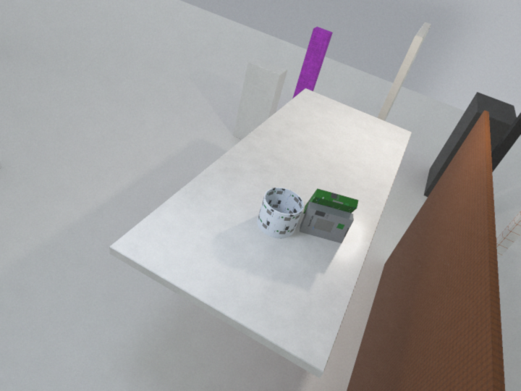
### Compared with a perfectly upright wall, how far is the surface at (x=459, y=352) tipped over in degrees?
0°.

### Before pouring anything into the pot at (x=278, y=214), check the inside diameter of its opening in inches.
4 in.

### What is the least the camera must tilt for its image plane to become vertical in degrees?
38°.

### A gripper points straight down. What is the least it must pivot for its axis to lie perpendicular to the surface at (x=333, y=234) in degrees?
90°.

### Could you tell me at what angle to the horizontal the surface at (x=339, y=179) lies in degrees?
0°.

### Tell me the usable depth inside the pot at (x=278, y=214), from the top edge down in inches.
4 in.

